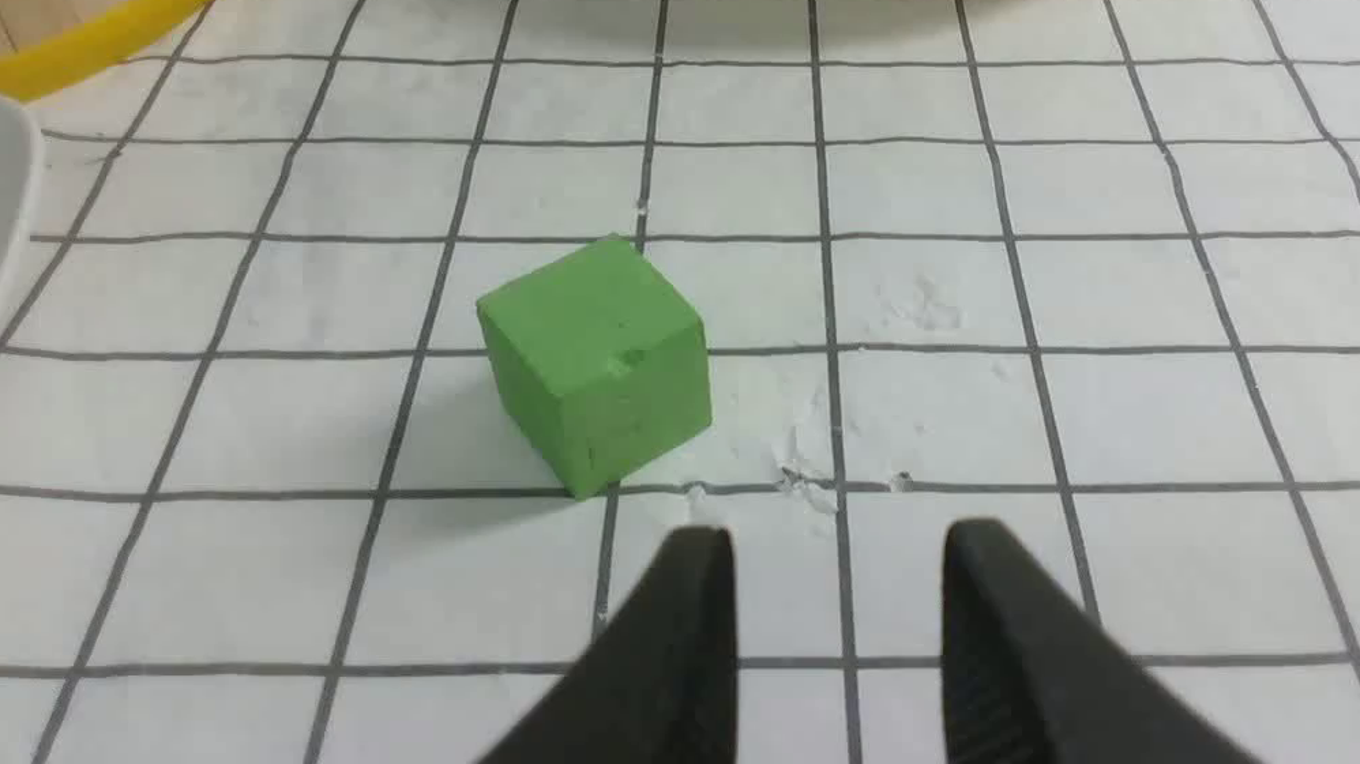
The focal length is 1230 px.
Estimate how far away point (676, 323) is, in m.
0.248
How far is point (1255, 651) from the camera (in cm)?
23.6
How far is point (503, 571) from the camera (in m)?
0.248
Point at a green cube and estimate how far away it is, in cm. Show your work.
Location: (596, 362)
Opposite edges: (542, 266), (659, 456)
Size in pixels = sqrt((659 - 542)^2 + (456 - 266)^2) = 223 px
Physical size ≈ 4.8 cm
Distance = focal length * physical size / size in pixels = 1230 * 4.8 / 223 = 26.5 cm
